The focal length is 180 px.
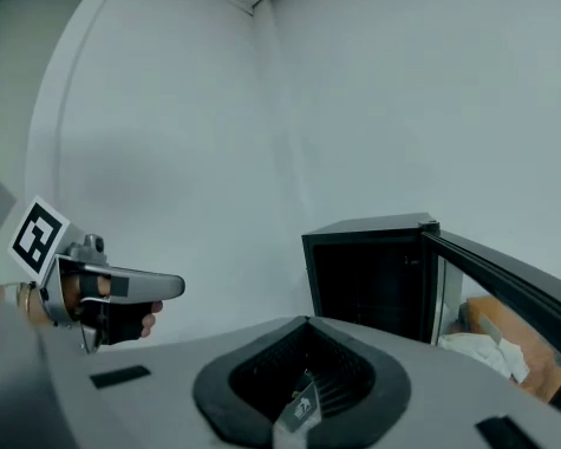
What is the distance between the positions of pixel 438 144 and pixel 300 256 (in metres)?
0.812

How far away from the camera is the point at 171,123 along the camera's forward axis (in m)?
0.603

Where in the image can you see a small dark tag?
[301,410]

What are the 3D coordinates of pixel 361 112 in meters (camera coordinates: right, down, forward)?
(0.338, -0.494, 0.657)

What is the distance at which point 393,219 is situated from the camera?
536 mm

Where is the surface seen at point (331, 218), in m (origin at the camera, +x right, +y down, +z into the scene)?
(0.245, -0.033, 0.840)

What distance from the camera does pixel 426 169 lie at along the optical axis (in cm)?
52.9

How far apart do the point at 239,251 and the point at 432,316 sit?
0.723 metres

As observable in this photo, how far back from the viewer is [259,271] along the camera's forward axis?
0.842 m

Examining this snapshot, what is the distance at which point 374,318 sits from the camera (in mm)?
693

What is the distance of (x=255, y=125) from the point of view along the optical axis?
2.988 feet

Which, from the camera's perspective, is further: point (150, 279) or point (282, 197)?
point (282, 197)

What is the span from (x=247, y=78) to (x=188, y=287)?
110.6 cm

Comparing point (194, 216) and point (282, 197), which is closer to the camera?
point (194, 216)

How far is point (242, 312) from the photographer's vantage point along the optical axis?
0.748 m

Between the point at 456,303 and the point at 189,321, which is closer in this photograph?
the point at 456,303

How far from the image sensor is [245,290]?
77.5 cm

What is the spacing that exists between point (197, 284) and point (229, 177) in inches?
18.06
